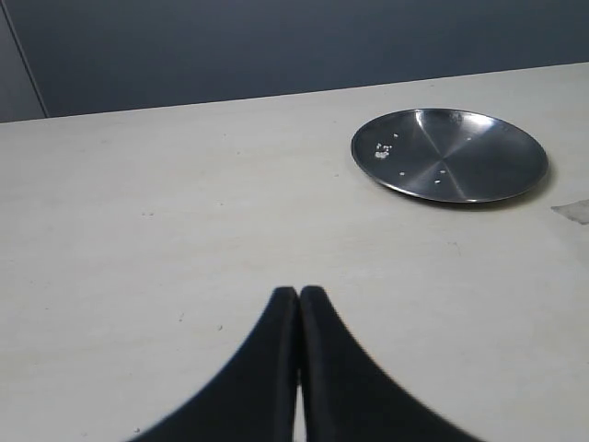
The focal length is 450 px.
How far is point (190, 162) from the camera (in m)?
0.52
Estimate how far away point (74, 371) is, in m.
0.30
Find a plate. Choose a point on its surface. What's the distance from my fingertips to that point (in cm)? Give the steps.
Where the fingertips would meet: at (299, 321), depth ≈ 12.0 cm
Plate: at (450, 155), depth ≈ 49.7 cm
Ahead = object depth - fingertip depth = 49.7 - 12.0 = 37.7 cm
Right of the fingertips ≈ 17.1 cm
Down from the fingertips ≈ -8.1 cm
Total distance = √(ahead² + right² + down²) = √(37.7² + 17.1² + (-8.1)²) = 42.2 cm
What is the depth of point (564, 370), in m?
0.29
